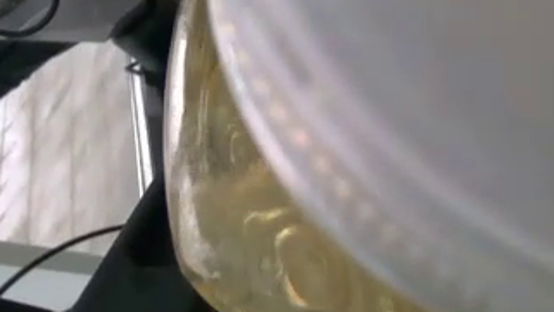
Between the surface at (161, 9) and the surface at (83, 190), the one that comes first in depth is the surface at (161, 9).
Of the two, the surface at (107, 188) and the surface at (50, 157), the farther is the surface at (50, 157).
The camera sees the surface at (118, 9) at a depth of 53 cm.
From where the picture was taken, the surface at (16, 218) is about 271 cm away.
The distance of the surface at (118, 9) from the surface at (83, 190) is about 207 cm.
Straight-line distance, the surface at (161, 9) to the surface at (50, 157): 239 cm.
